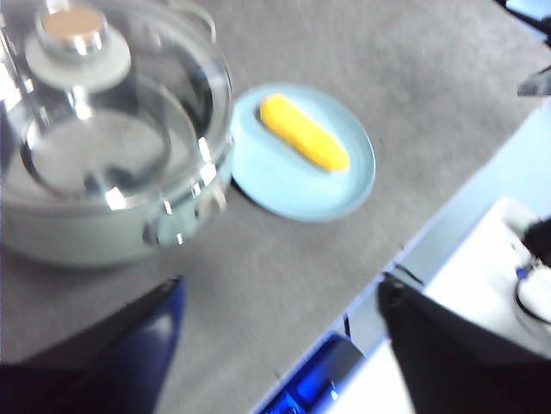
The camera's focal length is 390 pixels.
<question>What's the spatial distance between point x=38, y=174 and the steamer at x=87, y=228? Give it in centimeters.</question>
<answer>13.7 centimetres.</answer>
